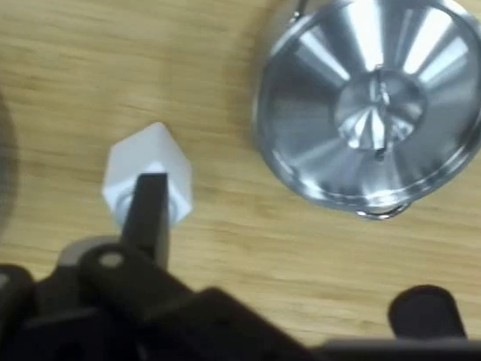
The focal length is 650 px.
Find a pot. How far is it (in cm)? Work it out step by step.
Pixel: (379, 79)
Opposite edges: (271, 24), (468, 162)
Size in pixels = √((468 - 271)² + (162 - 24)²) = 241 px
Physical size ≈ 12.5 cm
Distance from the camera = focal length · physical size / size in pixels = 650 · 12.5 / 241 = 33.7 cm
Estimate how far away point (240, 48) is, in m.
0.357
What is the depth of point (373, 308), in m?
0.455
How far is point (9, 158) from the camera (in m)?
0.382
